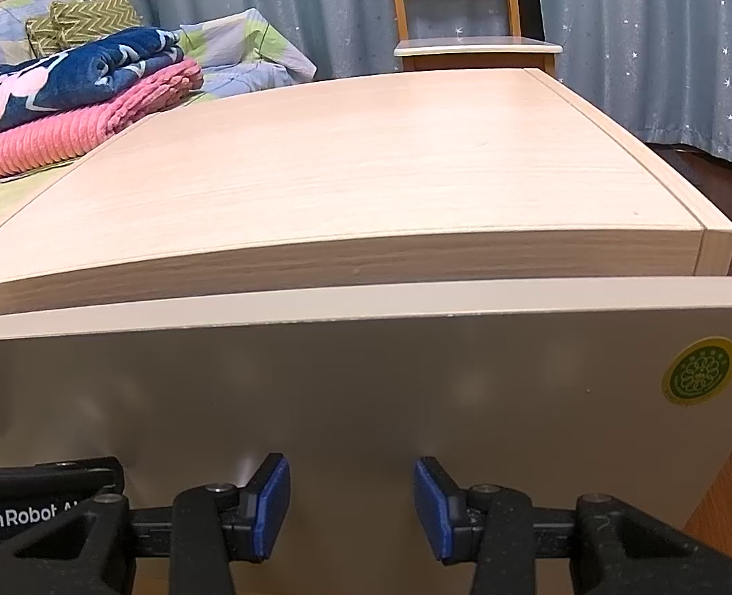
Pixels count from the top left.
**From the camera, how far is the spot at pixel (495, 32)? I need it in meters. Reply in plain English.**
Looking through the camera, the spot at pixel (495, 32) is about 1.419 m away.

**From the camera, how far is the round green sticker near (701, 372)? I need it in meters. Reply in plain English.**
Looking through the camera, the round green sticker near (701, 372) is about 0.112 m away.

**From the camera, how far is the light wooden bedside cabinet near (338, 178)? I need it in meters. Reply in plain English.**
Looking through the camera, the light wooden bedside cabinet near (338, 178) is about 0.223 m away.

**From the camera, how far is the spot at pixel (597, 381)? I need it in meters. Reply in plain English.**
Looking through the camera, the spot at pixel (597, 381) is about 0.114 m away.

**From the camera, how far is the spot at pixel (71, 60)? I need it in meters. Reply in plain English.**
Looking through the camera, the spot at pixel (71, 60) is about 0.677 m away.

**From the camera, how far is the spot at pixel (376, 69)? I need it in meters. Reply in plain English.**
Looking through the camera, the spot at pixel (376, 69) is about 1.521 m away.

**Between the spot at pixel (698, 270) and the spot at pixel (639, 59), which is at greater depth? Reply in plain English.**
Of the pair the spot at pixel (698, 270) and the spot at pixel (639, 59), the one farther out is the spot at pixel (639, 59).

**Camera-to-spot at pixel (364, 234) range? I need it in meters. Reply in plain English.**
The picture puts the spot at pixel (364, 234) at a depth of 0.173 m.

